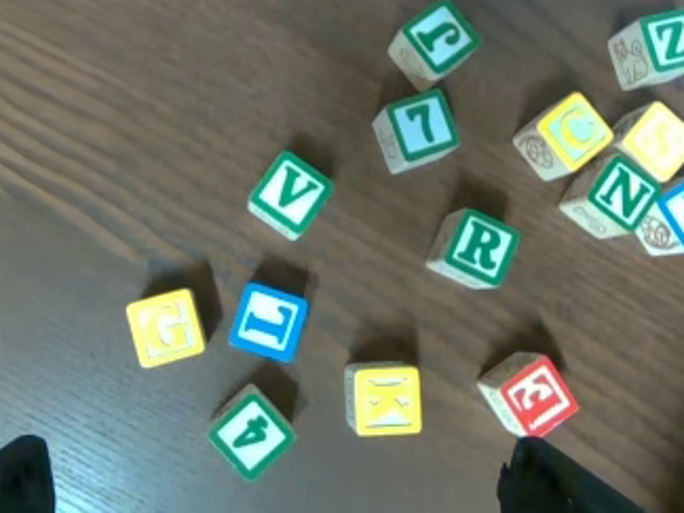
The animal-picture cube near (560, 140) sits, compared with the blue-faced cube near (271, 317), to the right in the photo.
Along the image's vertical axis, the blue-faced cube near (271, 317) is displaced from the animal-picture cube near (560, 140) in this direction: down.
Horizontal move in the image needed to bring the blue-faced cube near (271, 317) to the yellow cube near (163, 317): left.
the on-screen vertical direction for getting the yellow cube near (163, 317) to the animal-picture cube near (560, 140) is up
